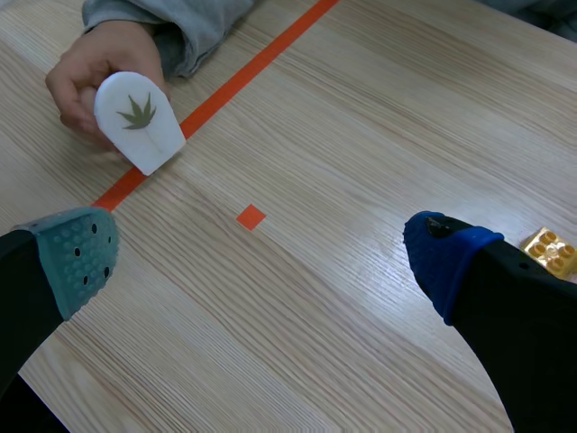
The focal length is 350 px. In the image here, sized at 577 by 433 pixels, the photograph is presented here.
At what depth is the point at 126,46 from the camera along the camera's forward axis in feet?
1.015

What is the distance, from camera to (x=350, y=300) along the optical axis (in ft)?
0.978

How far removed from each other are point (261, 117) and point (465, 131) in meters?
0.214

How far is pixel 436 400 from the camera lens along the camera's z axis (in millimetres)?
267

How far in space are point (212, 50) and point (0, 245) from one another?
38.6 cm

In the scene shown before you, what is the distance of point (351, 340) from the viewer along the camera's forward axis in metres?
0.285

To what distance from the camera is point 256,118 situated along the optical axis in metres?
0.375

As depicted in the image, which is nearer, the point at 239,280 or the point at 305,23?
the point at 239,280

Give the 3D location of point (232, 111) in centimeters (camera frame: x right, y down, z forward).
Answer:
(-6.6, -11.2, 38.0)

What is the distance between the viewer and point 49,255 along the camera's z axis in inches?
3.37

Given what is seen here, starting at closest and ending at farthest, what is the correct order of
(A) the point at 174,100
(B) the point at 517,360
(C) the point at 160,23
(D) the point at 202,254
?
(B) the point at 517,360, (D) the point at 202,254, (C) the point at 160,23, (A) the point at 174,100

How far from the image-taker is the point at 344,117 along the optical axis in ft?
1.228

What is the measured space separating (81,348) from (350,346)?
0.718ft

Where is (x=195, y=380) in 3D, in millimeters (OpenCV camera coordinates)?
(-77, 130, 275)

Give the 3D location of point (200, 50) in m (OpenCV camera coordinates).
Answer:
(-0.101, -0.179, 0.380)

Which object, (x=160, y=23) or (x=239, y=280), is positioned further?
(x=160, y=23)

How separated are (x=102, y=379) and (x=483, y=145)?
0.408m

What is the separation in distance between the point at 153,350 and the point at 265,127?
0.235 metres

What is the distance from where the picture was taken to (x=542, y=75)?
395 mm

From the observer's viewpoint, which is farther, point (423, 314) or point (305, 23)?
point (305, 23)

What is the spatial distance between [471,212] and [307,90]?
211mm

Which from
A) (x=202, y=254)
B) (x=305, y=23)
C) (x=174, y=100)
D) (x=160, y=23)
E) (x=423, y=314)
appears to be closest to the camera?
(x=423, y=314)

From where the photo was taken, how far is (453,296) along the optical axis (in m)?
0.092
